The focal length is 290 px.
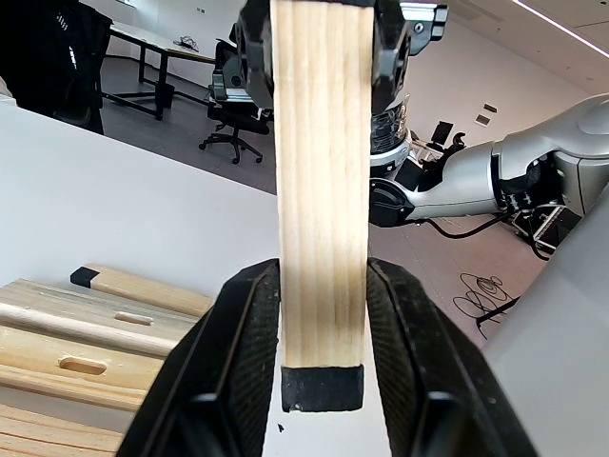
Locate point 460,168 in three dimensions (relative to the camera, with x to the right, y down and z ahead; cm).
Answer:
(15.1, -8.1, 29.9)

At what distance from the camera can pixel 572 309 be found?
6.90 inches

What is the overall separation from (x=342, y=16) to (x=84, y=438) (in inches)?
10.08

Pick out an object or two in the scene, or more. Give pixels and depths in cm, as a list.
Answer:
- leg (323, 189): 9.5 cm

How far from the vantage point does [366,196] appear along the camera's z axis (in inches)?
3.80

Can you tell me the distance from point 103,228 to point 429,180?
40.1 cm

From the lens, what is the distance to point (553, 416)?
17.6cm

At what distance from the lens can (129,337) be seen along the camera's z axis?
0.805 ft

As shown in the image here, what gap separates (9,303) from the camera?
0.230 m

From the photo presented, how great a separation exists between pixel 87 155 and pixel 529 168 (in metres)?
0.633

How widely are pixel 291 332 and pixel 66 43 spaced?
135.9 cm

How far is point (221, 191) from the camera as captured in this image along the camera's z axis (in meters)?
0.565

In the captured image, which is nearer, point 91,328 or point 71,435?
point 71,435

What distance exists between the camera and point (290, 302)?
3.76 inches

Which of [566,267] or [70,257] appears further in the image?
[70,257]

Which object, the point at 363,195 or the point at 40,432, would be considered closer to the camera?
the point at 363,195

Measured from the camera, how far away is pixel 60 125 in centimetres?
54.8

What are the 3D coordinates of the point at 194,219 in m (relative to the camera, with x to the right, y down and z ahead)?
(-0.189, -0.044, 0.456)
